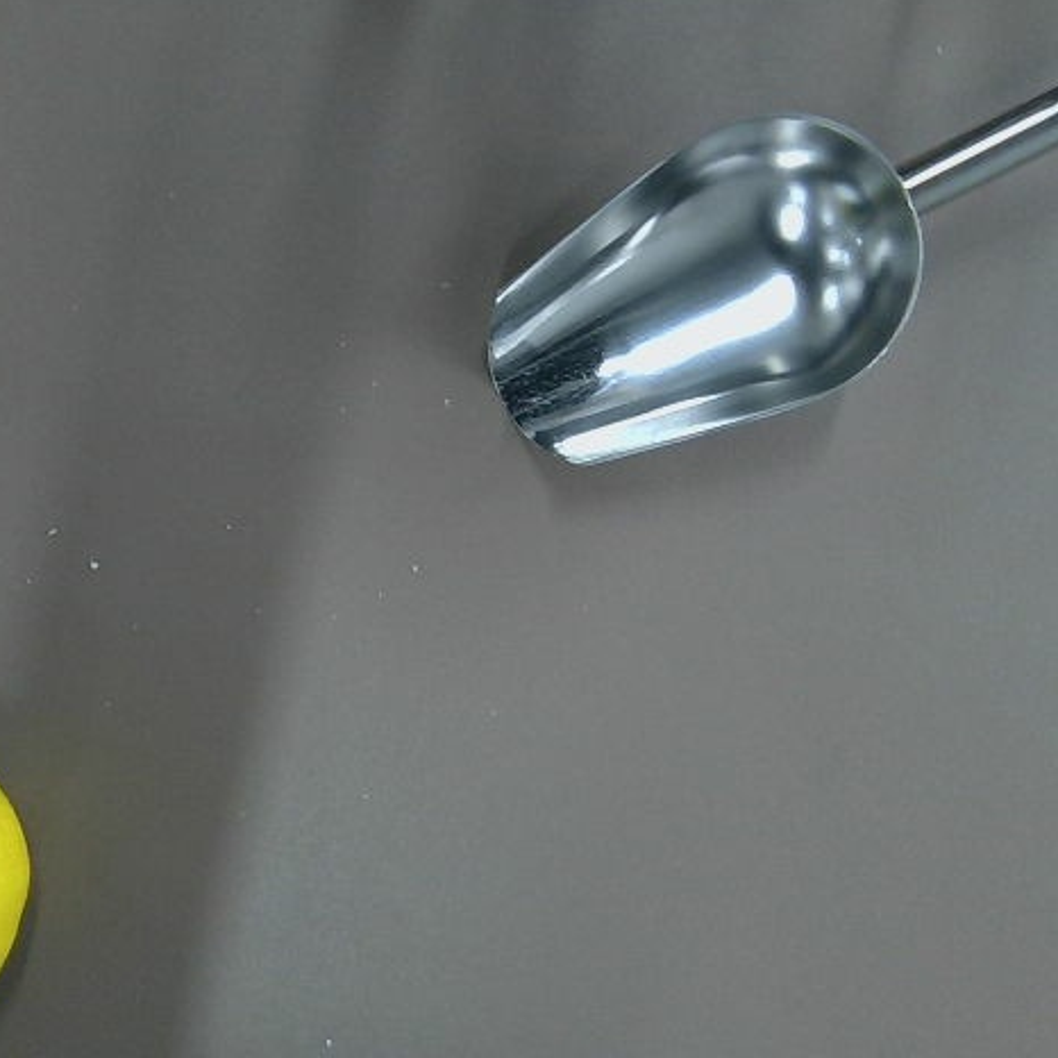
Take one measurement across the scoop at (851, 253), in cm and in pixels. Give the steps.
True size ≈ 8.2 cm
Opposite edges: (783, 117), (894, 338)
Size in the image = sqrt((894 - 783)^2 + (338 - 117)^2) = 247 px
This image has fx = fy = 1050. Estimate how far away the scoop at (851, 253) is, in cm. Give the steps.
Depth = focal length * true size / size in the image = 1050 * 8.2 / 247 = 34.9 cm
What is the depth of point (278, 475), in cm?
38.8
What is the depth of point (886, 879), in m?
0.40
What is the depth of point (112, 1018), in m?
0.39
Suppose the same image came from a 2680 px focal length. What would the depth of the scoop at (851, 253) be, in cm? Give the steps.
Depth = focal length * true size / size in the image = 2680 * 8.2 / 247 = 89.0 cm
